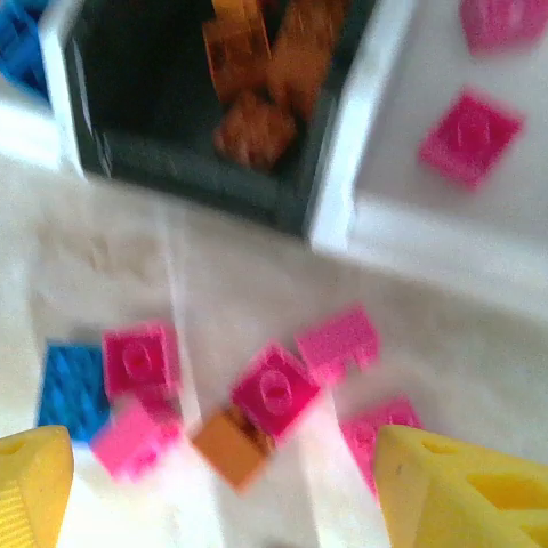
Q: how far in front of the tool tip is the orange brick, along the approach
A: Approx. 0.069 meters.
Q: How far does the orange brick sit to either side of the jaws?
A: Should be 0.005 meters to the right.
